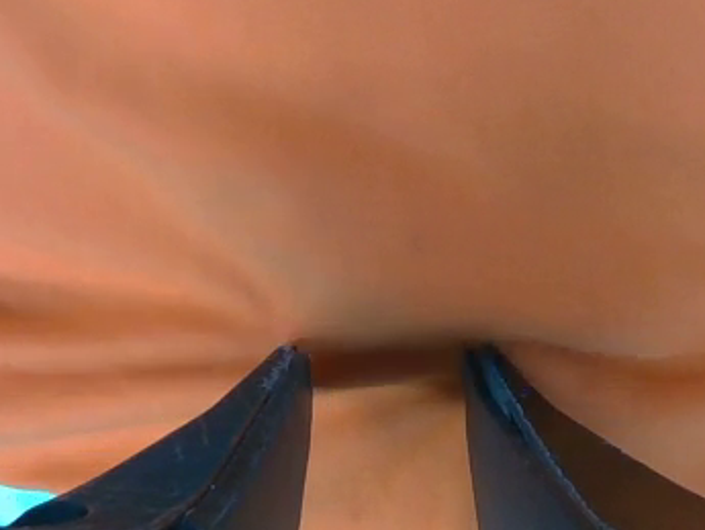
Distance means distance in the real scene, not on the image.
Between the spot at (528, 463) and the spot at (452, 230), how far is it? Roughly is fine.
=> 0.05 metres
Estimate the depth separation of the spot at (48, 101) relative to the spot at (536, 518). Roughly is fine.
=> 0.06 metres
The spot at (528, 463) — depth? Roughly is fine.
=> 0.09 metres
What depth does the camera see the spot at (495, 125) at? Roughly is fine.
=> 0.12 metres
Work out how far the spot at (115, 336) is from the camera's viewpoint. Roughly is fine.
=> 0.17 metres
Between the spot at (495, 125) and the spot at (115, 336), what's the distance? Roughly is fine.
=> 0.09 metres
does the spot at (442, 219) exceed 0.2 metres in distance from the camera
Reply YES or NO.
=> NO
